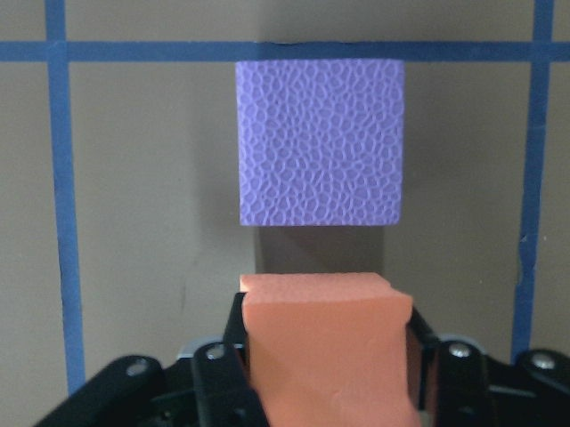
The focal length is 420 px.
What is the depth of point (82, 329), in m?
0.22
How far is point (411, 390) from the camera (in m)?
0.12
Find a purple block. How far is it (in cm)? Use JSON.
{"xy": [320, 141], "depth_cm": 14.9}
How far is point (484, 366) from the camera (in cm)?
10.2
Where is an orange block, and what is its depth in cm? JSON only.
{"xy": [325, 347], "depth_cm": 14.5}
